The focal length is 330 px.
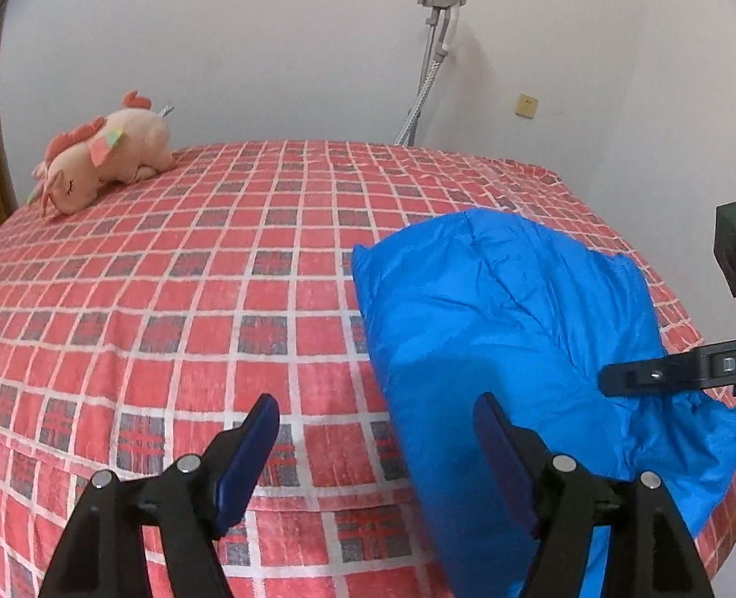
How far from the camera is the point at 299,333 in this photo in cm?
27.2

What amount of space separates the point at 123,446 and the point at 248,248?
0.251 m

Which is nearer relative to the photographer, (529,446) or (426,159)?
(529,446)

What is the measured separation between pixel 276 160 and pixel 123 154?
31.1 cm

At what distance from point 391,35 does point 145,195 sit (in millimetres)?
909

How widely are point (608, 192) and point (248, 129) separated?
1569mm

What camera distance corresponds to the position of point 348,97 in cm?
96.8

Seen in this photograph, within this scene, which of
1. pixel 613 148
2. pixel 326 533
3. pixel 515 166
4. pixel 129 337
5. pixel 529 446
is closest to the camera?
pixel 529 446

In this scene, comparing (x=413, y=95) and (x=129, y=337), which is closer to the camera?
(x=129, y=337)

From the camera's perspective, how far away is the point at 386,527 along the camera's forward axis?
0.532 feet

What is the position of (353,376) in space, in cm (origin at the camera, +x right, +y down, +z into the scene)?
(-1.1, 5.9, 24.6)

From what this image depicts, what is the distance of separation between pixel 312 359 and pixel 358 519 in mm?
128

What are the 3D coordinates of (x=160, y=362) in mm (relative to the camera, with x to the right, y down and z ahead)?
(-170, 49, 226)

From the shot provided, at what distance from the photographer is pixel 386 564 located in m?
0.144

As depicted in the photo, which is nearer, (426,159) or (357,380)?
(357,380)

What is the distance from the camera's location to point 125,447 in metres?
0.166

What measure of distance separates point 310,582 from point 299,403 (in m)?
0.125

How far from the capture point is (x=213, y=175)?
20.22 inches

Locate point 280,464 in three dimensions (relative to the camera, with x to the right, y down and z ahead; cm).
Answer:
(-5.7, 10.4, 18.5)

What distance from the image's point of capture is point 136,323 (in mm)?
250

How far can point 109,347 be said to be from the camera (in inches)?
8.81

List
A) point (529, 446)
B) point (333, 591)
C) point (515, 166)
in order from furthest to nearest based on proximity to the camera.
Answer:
point (515, 166), point (333, 591), point (529, 446)

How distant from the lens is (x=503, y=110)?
3.411 feet
